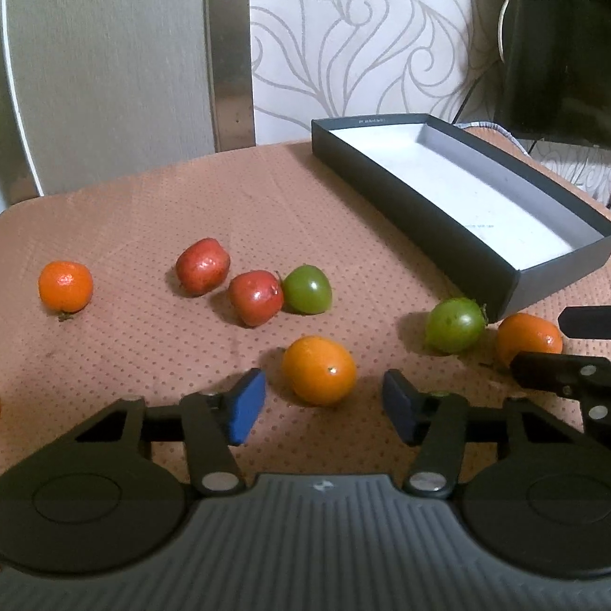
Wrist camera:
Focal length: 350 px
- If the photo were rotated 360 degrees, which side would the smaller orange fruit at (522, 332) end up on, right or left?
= right
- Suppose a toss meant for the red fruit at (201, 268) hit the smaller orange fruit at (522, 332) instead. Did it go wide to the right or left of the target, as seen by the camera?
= right
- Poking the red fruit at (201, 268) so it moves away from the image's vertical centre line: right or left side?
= right
